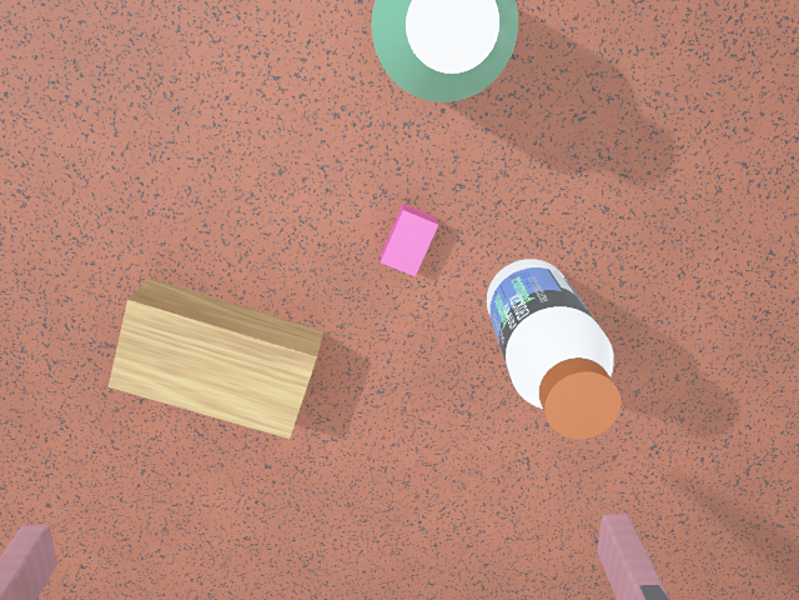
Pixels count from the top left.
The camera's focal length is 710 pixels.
<question>fingertips—the block at column 408, row 240 distance?</question>
<answer>My estimate: 24.3 cm.</answer>
<question>fingertips—the block at column 214, row 358 distance?</question>
<answer>My estimate: 24.5 cm.</answer>
<question>fingertips—the bottle at column 553, row 348 distance?</question>
<answer>My estimate: 17.9 cm.</answer>
